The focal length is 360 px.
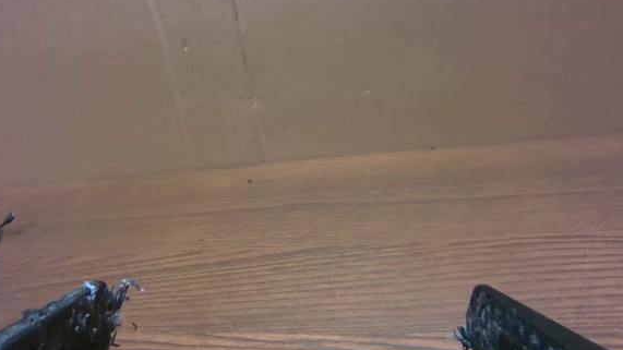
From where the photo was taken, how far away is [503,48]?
0.535 m

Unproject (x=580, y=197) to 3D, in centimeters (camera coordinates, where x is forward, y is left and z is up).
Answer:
(42.6, -31.6, -2.7)

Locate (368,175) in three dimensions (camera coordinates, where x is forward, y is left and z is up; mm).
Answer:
(552, -87, 0)

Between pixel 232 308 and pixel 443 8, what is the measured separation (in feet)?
1.623

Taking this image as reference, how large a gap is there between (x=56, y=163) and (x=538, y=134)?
0.902m

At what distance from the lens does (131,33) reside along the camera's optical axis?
581 mm

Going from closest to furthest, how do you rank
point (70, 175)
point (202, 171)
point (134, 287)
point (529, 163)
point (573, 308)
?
point (573, 308)
point (134, 287)
point (529, 163)
point (202, 171)
point (70, 175)

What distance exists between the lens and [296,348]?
294 mm

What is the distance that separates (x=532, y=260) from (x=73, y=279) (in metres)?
0.509

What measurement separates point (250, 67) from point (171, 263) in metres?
0.338

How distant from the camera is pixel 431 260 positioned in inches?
14.45

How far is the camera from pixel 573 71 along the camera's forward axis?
0.537 m

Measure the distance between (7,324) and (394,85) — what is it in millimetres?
589

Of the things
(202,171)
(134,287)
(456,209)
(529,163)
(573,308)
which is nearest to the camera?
(573,308)

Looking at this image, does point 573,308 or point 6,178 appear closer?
point 573,308

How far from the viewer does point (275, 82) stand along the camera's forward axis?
592 mm

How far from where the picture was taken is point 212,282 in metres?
0.380

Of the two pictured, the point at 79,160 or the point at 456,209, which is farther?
the point at 79,160

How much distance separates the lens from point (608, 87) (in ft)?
1.772

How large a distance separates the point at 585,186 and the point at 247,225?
0.425 meters

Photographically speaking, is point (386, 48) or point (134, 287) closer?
point (134, 287)

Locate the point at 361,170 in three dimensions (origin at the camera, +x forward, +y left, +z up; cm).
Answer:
(56.7, -7.9, 0.7)

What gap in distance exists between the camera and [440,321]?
0.985 ft
